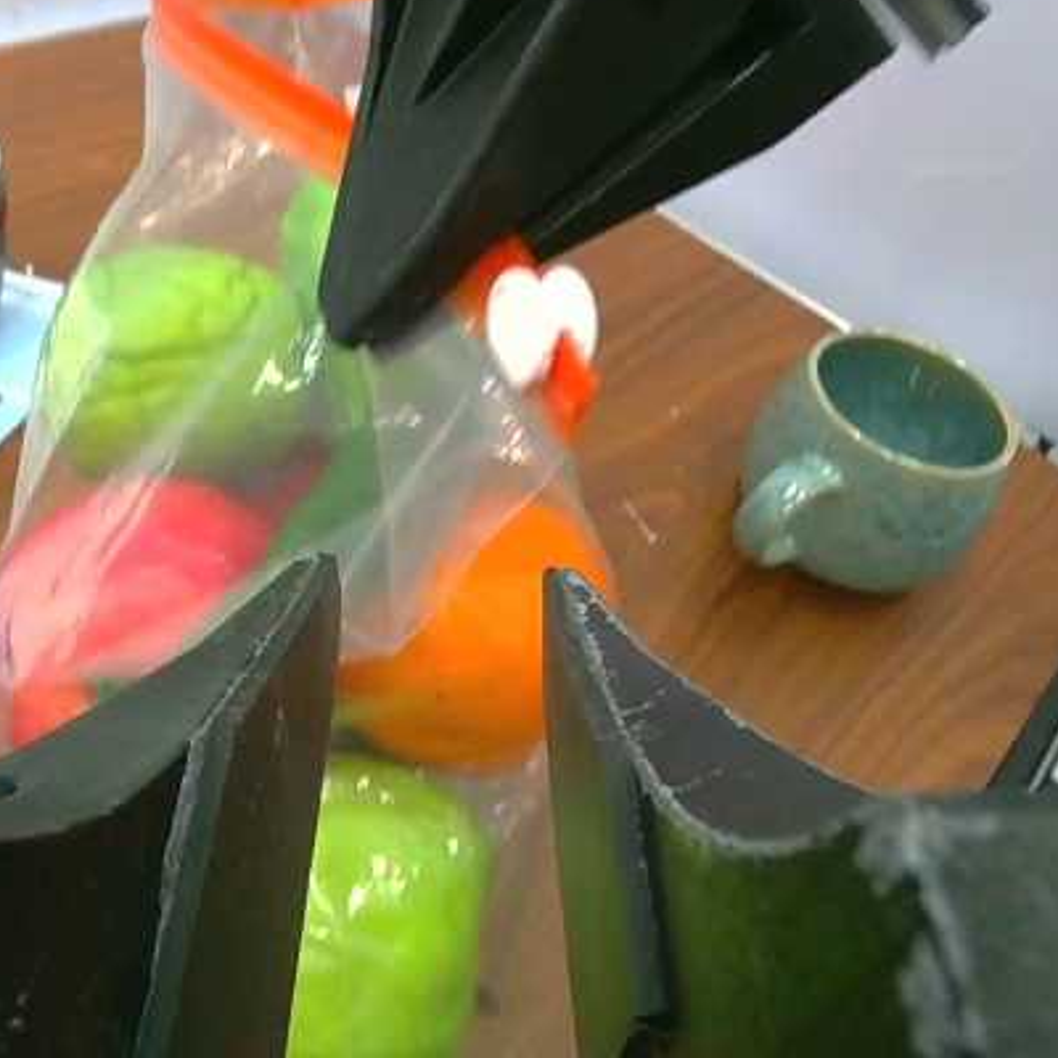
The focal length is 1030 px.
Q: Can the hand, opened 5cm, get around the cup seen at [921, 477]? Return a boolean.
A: False
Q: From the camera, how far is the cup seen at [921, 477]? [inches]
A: 15.9
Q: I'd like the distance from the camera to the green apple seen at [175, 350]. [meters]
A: 0.185
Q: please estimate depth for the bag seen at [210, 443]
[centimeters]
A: 18.5
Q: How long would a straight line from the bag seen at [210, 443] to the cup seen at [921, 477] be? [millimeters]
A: 309
